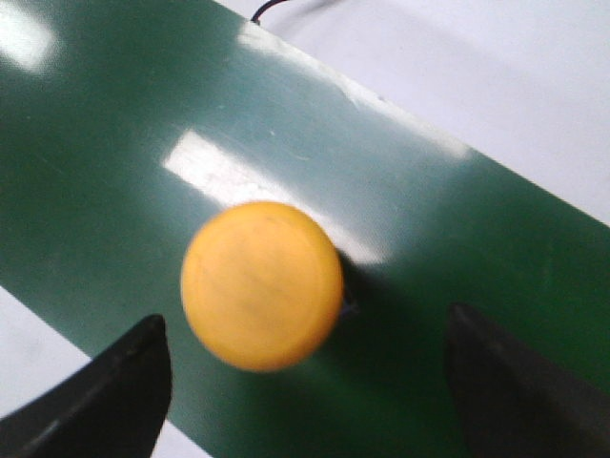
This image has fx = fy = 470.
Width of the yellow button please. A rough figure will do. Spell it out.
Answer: Four centimetres
